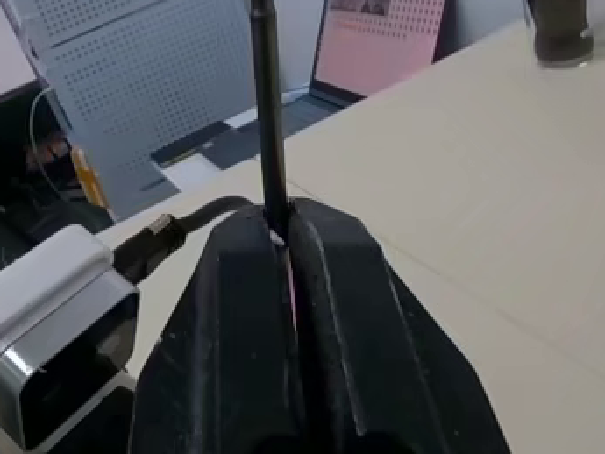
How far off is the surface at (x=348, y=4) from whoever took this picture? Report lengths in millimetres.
It's 1145 mm away.
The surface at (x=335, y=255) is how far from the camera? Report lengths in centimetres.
Depth: 8.0 cm.
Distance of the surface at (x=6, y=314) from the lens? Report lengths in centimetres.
It's about 17.8 cm away.
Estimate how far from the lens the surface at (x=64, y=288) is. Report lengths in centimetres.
That's 18.7 cm.
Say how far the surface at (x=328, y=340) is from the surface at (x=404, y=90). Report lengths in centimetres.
roughly 77.5 cm
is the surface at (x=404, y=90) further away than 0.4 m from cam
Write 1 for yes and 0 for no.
1
